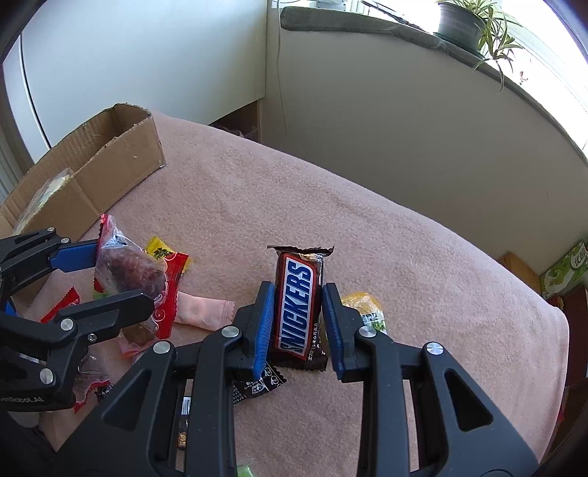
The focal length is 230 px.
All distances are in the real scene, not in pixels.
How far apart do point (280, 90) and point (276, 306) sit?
0.666 metres

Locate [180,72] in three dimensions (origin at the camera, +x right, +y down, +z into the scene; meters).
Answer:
(-0.252, -0.354, 0.356)

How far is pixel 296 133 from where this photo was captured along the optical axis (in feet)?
2.182

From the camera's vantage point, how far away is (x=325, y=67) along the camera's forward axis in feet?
1.545

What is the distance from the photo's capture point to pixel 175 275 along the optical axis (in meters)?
0.105

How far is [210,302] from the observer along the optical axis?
13.6 cm

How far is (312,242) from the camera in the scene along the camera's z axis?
17.2 cm

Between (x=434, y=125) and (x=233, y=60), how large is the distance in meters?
0.536

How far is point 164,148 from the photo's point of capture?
9.41 inches

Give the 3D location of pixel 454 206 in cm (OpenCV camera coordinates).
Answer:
(45.0, -7.6, 52.7)

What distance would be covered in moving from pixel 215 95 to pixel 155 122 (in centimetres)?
27.2

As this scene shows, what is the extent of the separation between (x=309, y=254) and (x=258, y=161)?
13.6 centimetres

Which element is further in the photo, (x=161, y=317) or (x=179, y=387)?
(x=161, y=317)

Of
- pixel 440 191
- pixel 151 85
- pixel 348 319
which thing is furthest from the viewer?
pixel 440 191

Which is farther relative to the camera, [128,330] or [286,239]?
[286,239]

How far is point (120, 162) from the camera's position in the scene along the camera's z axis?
16.3 cm

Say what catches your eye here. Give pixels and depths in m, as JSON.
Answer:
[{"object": "pink wrapper", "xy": [202, 310], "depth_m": 0.133}, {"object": "Snickers", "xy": [300, 308], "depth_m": 0.113}, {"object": "pink-covered counter", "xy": [368, 220], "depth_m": 0.188}]

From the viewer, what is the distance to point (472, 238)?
1.794 ft
